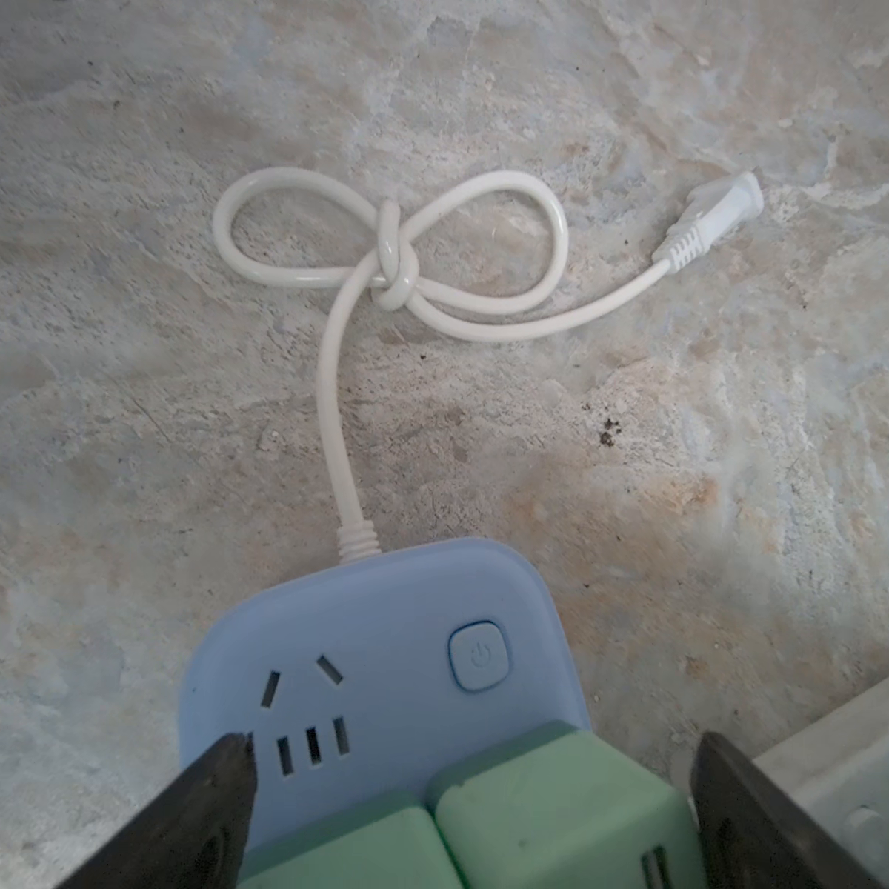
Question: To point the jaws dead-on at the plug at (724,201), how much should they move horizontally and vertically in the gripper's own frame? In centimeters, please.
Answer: right: 11.5cm / up: 8.9cm

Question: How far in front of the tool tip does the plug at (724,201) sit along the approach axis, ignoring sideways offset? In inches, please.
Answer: 7.4in

